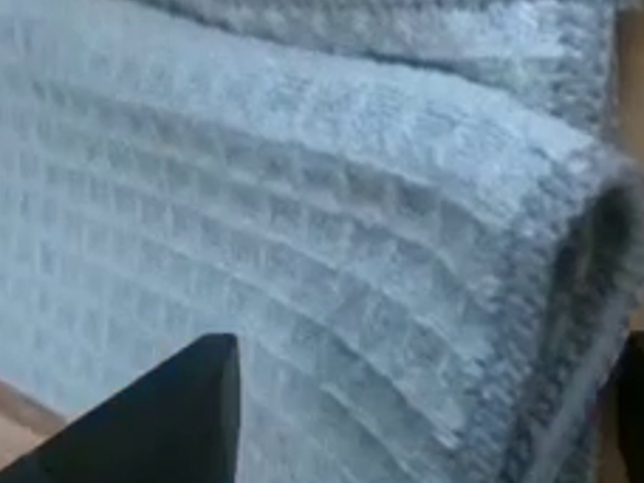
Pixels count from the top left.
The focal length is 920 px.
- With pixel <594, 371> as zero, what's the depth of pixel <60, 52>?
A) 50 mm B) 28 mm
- A)
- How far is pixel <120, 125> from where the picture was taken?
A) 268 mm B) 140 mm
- B)
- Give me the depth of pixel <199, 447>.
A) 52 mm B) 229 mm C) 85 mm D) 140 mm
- C)
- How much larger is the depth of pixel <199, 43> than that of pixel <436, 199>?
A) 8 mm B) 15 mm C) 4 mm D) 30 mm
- D)
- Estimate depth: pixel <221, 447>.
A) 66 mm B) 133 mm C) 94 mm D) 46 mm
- C)
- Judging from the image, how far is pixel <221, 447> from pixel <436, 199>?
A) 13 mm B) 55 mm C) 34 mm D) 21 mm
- C)
